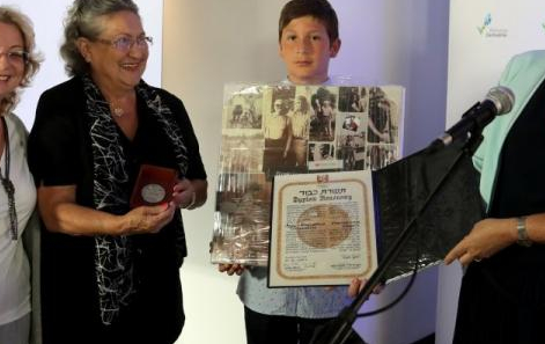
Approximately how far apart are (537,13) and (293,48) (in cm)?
131

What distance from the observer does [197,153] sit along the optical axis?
2.14 m

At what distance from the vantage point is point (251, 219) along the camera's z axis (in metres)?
2.02

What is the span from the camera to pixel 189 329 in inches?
143

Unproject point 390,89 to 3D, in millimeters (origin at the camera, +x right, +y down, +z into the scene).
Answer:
(344, -239, 2064)

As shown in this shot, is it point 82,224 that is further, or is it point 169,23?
point 169,23

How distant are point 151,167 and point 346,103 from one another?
0.59m

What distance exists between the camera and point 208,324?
11.6ft

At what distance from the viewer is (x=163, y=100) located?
2.06 m

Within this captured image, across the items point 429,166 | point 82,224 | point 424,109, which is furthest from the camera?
point 424,109

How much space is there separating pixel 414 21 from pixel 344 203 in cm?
232

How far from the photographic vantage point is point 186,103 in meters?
3.52

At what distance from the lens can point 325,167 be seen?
6.59 feet

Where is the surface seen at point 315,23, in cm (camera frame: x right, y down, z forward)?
(13, -46, 221)

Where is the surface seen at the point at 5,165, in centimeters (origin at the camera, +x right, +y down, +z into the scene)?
(-70, -2, 188)

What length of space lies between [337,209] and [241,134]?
0.53 metres

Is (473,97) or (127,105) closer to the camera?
(127,105)

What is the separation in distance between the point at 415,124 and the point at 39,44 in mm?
1952

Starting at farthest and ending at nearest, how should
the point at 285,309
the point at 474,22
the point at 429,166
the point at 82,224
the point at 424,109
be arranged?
the point at 424,109
the point at 474,22
the point at 285,309
the point at 82,224
the point at 429,166

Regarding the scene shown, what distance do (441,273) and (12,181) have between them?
210cm

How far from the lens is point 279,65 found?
3.22m

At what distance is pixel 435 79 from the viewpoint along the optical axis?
12.9ft

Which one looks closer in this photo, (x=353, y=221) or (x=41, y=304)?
(x=353, y=221)
